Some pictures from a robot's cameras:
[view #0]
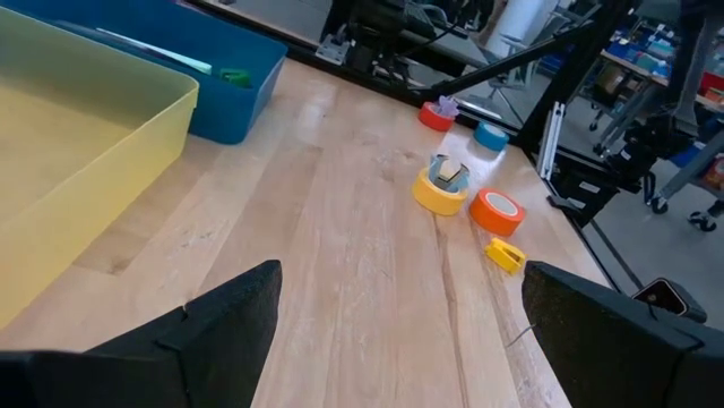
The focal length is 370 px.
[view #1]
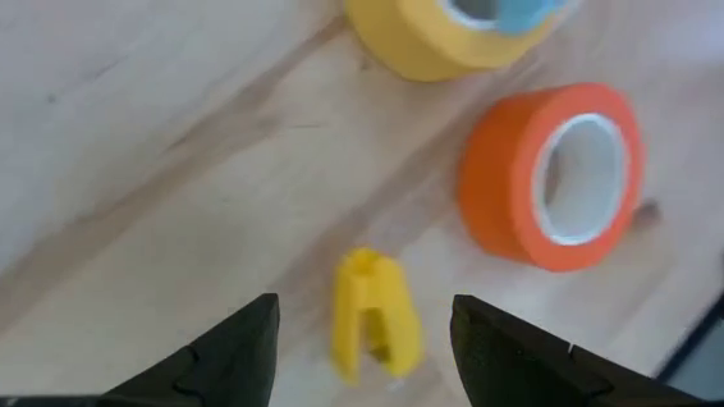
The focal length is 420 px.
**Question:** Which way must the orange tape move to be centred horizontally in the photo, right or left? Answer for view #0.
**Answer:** left

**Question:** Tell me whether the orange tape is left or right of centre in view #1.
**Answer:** right

